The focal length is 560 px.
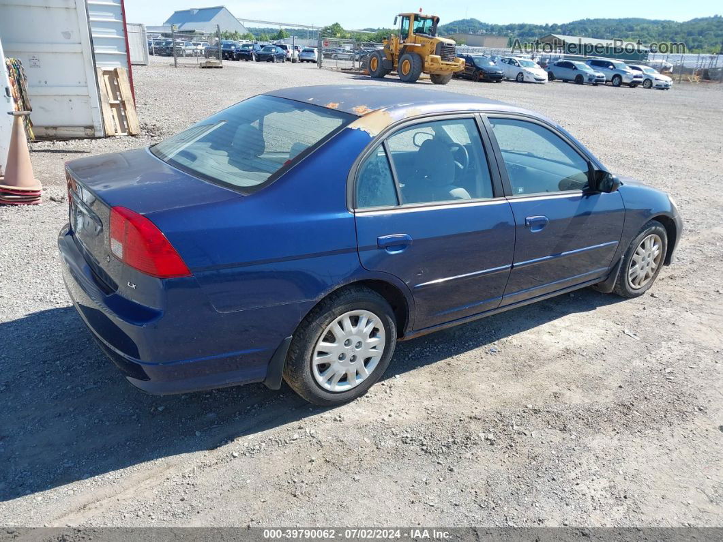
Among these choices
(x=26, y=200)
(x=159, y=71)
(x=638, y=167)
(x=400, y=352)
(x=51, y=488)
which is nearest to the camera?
(x=51, y=488)

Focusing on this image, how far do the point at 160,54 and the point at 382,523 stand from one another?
43.5 m

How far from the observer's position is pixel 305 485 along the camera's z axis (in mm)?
2717

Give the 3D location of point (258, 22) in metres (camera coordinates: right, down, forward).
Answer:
(-12.08, -29.30, 65.75)

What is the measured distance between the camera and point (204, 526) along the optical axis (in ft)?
8.00

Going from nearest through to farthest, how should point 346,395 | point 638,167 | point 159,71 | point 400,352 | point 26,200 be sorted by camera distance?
1. point 346,395
2. point 400,352
3. point 26,200
4. point 638,167
5. point 159,71

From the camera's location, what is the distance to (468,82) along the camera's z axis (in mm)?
31594

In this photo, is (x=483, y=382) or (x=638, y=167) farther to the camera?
(x=638, y=167)

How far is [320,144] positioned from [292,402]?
59.7 inches

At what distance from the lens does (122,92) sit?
10.3m

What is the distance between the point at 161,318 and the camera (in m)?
2.56

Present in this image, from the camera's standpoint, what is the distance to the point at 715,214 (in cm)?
795

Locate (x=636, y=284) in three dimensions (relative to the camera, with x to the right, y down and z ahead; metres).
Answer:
(2.48, 0.12, 5.03)

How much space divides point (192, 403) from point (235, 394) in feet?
0.83

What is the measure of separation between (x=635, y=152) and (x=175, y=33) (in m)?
27.1

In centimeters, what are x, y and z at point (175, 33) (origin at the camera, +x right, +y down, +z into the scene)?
(-1033, -1320, 3106)

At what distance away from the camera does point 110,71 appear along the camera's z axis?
1056 centimetres

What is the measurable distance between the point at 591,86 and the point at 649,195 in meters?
34.0

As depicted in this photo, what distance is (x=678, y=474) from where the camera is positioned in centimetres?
297

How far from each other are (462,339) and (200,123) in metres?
2.46

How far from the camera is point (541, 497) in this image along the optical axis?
2.75 metres

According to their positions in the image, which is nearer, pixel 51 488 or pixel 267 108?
pixel 51 488
